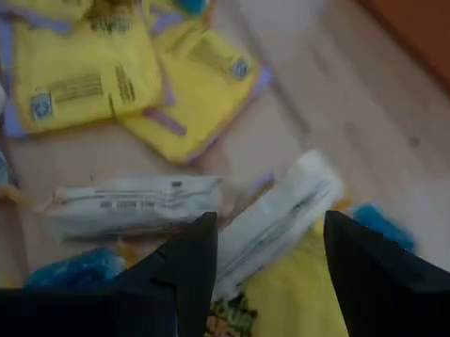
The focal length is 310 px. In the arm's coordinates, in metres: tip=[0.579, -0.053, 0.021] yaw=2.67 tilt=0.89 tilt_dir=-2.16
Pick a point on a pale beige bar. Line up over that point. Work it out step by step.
Pale beige bar: pixel (275, 224)
Where the gripper would land: (258, 232)
Gap right in the image: about 0.007 m
Gap up in the image: about 0.004 m
Image right, in the arm's axes = (cos(yaw), sin(yaw)) = (cos(2.67), sin(2.67)) = (-0.891, 0.454)
Image up, in the arm's axes = (-sin(yaw), cos(yaw)) = (-0.454, -0.891)
Move = gap right * image right + gap up * image up = 0.007 * (-0.891, 0.454) + 0.004 * (-0.454, -0.891) = (-0.008, 0.000) m
Target = tip + move = (0.579, -0.053) + (-0.008, 0.000) = (0.571, -0.053) m
Length of the move = sqrt((-0.008)^2 + 0.000^2) = 0.008 m
Lined up before moving (within 0.02 m)? 0.008 < 0.02, so yes
